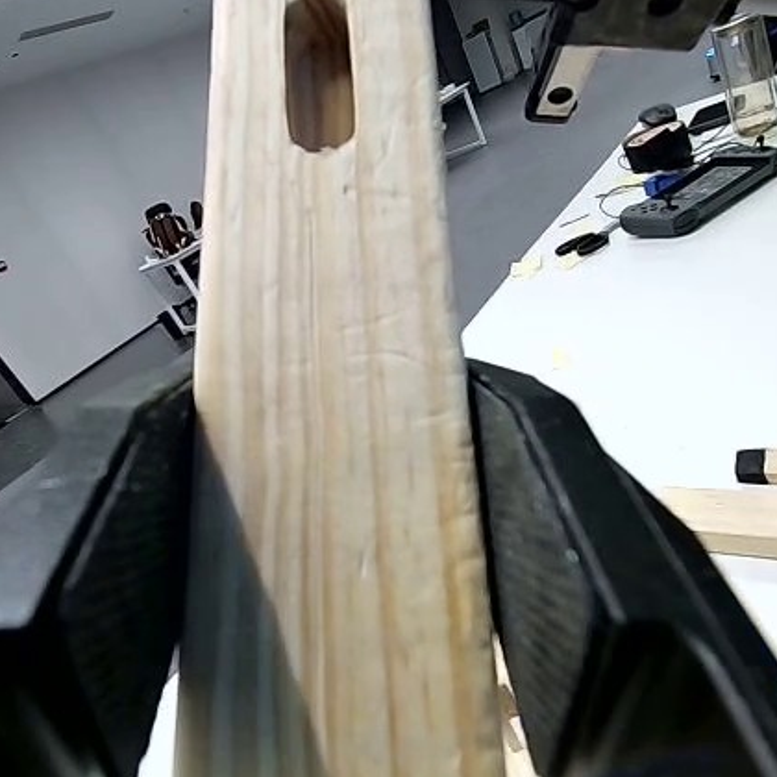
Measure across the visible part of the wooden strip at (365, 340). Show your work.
True span ≈ 3.8 cm
Edge pixels: (198, 340), (457, 340)
Span in pixels = 457 - 198 = 259 px
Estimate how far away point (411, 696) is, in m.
0.067
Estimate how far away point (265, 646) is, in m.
0.070
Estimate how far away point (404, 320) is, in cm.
8.0
